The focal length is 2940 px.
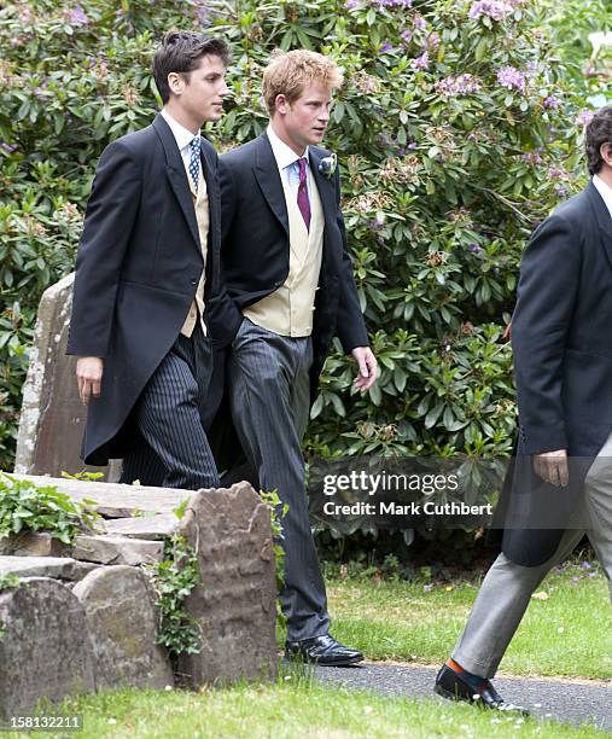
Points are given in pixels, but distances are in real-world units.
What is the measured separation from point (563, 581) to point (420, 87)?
9.49 ft

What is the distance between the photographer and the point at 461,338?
1645 centimetres

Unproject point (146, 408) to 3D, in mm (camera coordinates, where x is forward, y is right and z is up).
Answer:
(10578, -573, -141)

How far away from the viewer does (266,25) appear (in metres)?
17.0

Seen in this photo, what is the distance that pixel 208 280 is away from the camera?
11234 millimetres

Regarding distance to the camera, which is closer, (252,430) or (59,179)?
(252,430)

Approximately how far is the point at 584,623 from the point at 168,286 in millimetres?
4067

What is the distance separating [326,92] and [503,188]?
17.0ft

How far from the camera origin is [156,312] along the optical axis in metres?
10.7

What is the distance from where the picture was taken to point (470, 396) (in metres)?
15.9

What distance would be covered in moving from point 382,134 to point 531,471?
7.15 metres

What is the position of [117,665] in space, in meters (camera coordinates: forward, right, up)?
(8.57, -0.55, -0.86)

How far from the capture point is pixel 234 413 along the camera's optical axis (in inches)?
464

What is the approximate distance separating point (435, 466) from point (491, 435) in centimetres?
43

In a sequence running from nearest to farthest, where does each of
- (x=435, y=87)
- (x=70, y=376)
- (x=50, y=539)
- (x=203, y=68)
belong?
1. (x=50, y=539)
2. (x=203, y=68)
3. (x=70, y=376)
4. (x=435, y=87)

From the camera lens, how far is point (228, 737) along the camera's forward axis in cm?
786

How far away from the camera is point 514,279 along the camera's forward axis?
16656 mm

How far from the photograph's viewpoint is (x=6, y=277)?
16031mm

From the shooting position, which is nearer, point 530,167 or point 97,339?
point 97,339

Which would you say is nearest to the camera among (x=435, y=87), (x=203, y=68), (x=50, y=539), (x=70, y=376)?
(x=50, y=539)

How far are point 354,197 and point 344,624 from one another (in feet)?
10.9

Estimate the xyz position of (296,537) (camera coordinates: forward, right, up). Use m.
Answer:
(11.47, -0.04, -0.66)

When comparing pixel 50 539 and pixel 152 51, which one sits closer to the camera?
pixel 50 539
